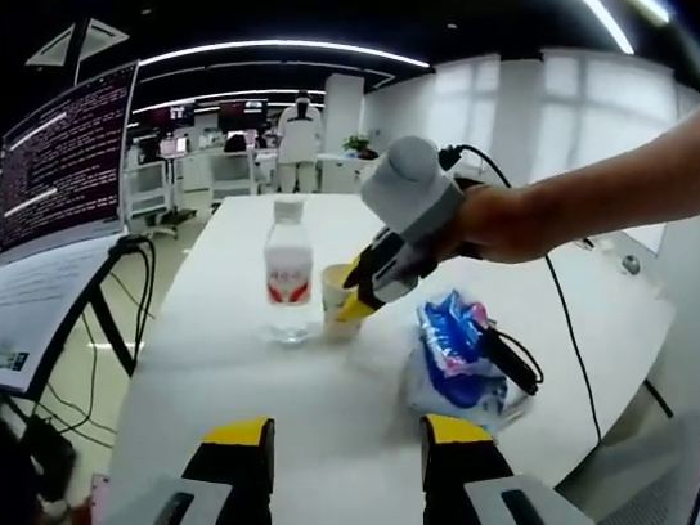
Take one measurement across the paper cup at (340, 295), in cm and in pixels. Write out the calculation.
Real span ≈ 9.9 cm
Edges: (340, 264), (342, 340)
Span in pixels = √((342 − 340)² + (340 − 264)²) = 76 px
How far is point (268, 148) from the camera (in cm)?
306.5
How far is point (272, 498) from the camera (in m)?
0.180
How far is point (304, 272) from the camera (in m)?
0.292
